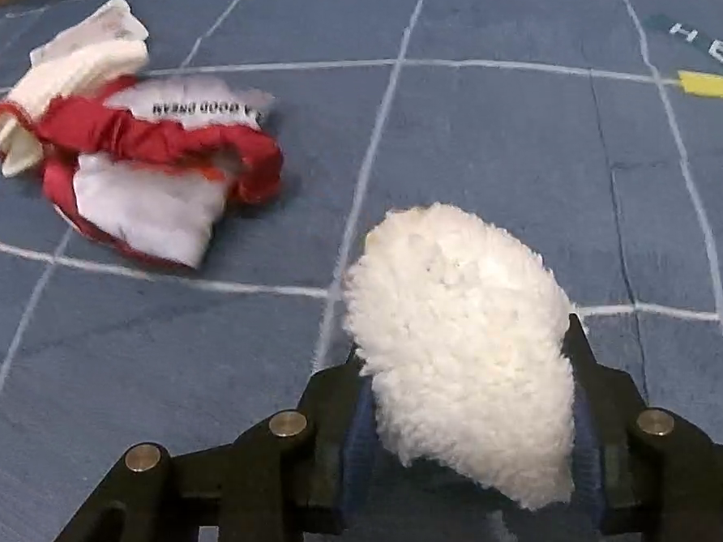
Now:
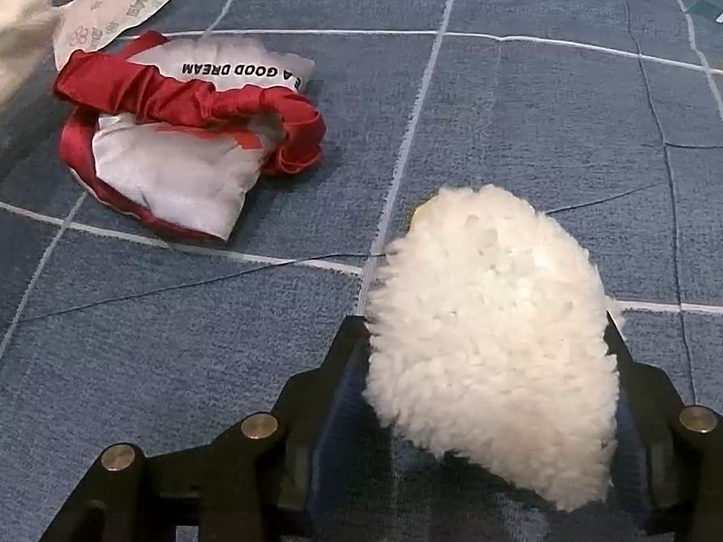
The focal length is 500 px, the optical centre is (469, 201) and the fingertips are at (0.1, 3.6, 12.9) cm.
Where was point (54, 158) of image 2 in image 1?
[39, 196]
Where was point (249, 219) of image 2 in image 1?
[217, 247]
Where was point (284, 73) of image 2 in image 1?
[246, 109]
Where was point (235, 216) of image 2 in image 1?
[204, 245]
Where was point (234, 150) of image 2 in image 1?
[201, 184]
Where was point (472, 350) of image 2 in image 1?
[426, 361]
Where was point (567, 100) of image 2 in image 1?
[522, 119]
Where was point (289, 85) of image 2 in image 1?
[250, 120]
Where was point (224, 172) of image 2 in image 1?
[192, 205]
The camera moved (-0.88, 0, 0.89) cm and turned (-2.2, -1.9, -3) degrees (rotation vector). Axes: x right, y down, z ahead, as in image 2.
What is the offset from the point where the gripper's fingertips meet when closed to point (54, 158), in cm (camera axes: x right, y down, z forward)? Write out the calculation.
Match in image 1: (39, 196)
Lens distortion: too large to triangulate
Depth by eye ≈ 16.1 cm
Right of the camera ≈ -18.0 cm
Down from the camera ≈ -1.9 cm
Offset = (right, down, depth) - fingertips = (-18.0, -1.9, 16.1) - (0.1, 3.6, 12.9) = (-18.1, -5.5, 3.2) cm
Between the fingers? no
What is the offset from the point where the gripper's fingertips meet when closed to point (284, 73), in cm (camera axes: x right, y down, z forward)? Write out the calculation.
Match in image 1: (246, 109)
Lens distortion: too large to triangulate
Depth by eye ≈ 16.4 cm
Right of the camera ≈ -6.5 cm
Down from the camera ≈ -4.5 cm
Offset = (right, down, depth) - fingertips = (-6.5, -4.5, 16.4) - (0.1, 3.6, 12.9) = (-6.6, -8.1, 3.5) cm
Between the fingers? no
